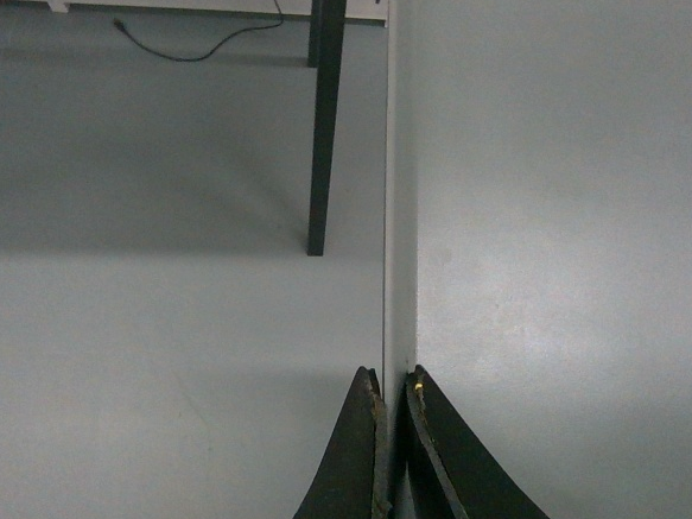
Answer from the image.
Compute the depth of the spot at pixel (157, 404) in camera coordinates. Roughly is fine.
about 885 millimetres

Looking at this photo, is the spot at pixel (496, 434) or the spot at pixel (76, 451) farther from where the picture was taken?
the spot at pixel (76, 451)

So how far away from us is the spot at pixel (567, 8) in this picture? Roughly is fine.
about 141 millimetres

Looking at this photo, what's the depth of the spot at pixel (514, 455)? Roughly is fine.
about 102 millimetres

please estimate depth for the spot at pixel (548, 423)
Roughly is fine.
about 104 millimetres

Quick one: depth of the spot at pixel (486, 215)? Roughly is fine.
about 119 millimetres

